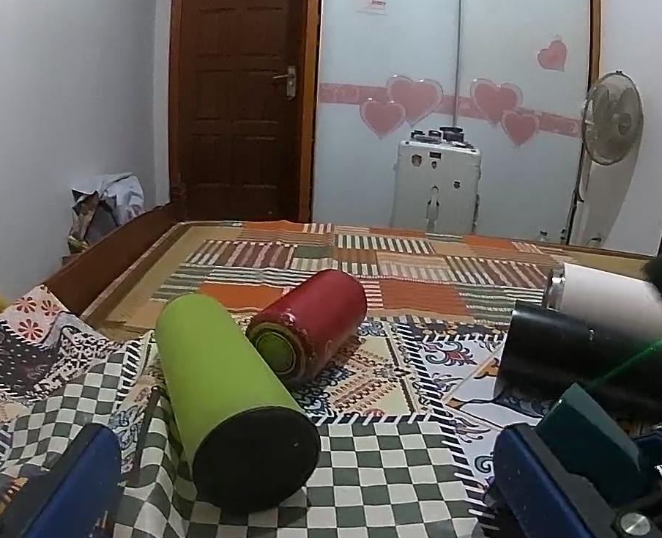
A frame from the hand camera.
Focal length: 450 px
Say the depth of point column 633, row 56. I need it in feet. Reply in plain English.
The camera is separated from point column 633, row 56 by 5.4 ft.

Distance of point column 91, row 53 from the lens in feet? Reply in plain English.
The photo places point column 91, row 53 at a depth of 5.7 ft.

I'd like to know the distance between point column 619, row 122 and point column 493, row 150. I need it in feet. Reply in plain English.
A straight line from point column 619, row 122 to point column 493, row 150 would be 2.3 ft long.

I want the one farther from the camera, point column 471, row 462 or point column 507, row 199. Reply in plain English.
Of point column 471, row 462 and point column 507, row 199, the one with the larger depth is point column 507, row 199.

Check whether point column 619, row 122 lies at a greater depth than point column 491, row 111. Answer yes or no.
No

Distance of point column 633, row 56 relative to point column 491, row 111 in feet? Reply in plain English.
distance from point column 491, row 111 to point column 633, row 56 is roughly 2.8 ft

